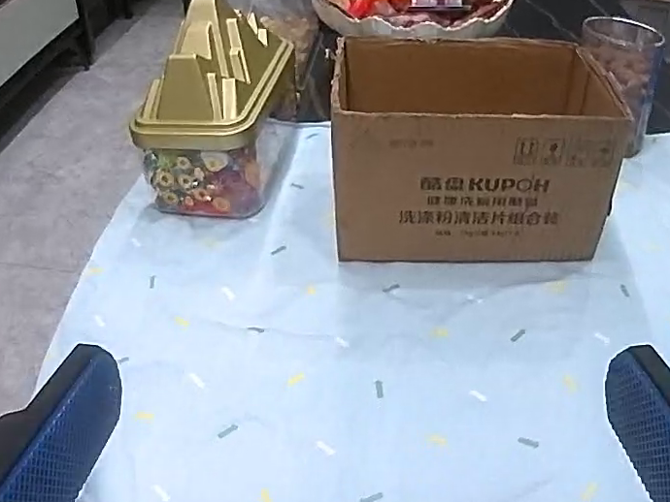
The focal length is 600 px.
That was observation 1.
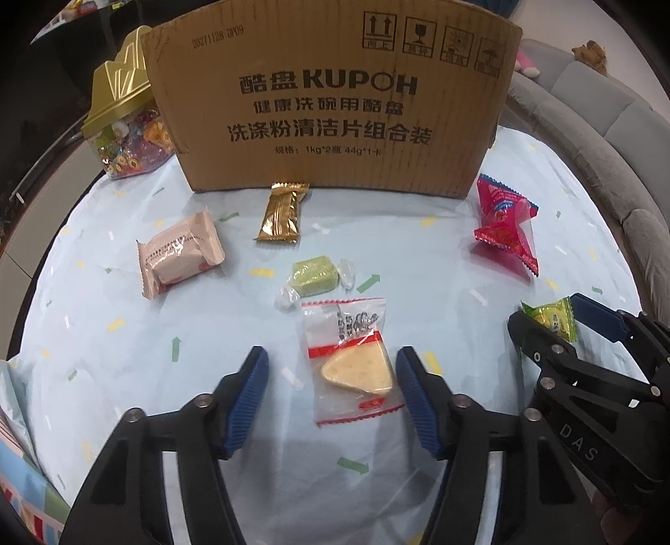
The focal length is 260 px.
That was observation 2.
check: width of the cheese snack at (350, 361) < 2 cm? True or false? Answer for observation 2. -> False
